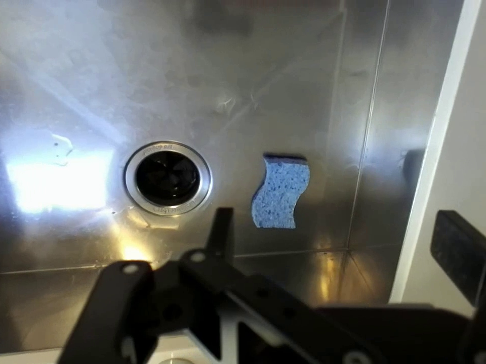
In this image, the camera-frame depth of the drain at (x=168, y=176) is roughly 52.7 cm.
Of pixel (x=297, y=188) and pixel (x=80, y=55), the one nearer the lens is pixel (x=80, y=55).
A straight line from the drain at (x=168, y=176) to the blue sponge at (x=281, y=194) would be 16.3 cm long.
